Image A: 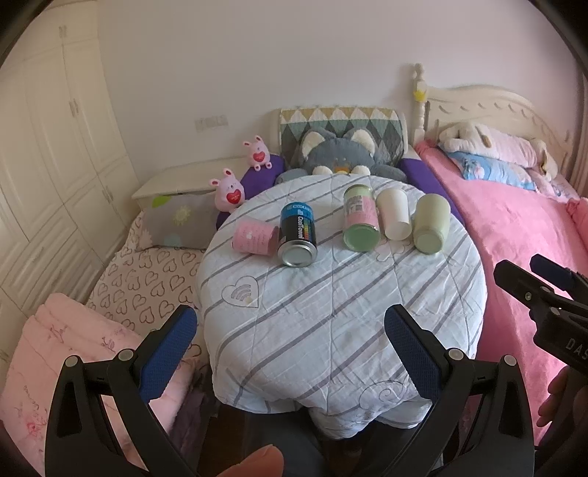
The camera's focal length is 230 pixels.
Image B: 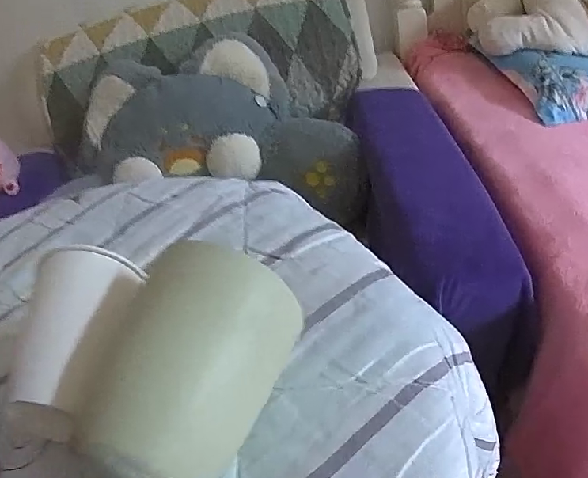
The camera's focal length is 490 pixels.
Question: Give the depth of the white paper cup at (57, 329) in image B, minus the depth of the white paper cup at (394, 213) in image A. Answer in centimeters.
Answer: -16.7

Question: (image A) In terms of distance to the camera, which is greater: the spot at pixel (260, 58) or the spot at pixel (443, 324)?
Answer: spot at pixel (260, 58)

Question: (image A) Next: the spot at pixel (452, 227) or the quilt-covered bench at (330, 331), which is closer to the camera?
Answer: quilt-covered bench at (330, 331)

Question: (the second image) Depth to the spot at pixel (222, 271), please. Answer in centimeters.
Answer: 20.0

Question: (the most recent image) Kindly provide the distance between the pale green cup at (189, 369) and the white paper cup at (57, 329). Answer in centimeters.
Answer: 8.0

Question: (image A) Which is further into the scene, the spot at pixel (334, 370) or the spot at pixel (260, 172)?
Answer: spot at pixel (260, 172)

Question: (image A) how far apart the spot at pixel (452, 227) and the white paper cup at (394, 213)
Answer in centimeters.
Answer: 16.7

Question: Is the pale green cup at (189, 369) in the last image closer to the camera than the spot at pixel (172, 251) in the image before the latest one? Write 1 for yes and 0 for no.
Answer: 1

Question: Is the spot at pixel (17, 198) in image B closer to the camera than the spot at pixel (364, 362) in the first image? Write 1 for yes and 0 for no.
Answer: 0

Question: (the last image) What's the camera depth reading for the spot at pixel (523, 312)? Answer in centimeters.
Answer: 50.0

